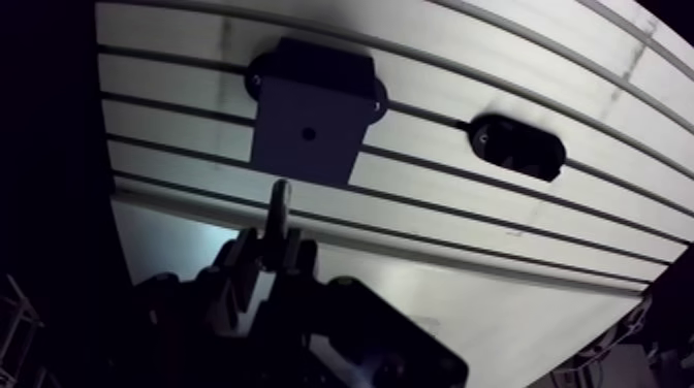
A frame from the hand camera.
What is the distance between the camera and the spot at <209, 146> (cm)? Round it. 36
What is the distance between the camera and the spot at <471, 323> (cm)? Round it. 55
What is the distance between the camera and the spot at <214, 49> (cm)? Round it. 29
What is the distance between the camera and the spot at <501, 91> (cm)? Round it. 31
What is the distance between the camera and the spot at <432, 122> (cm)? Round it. 33
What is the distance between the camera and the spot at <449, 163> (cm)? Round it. 36
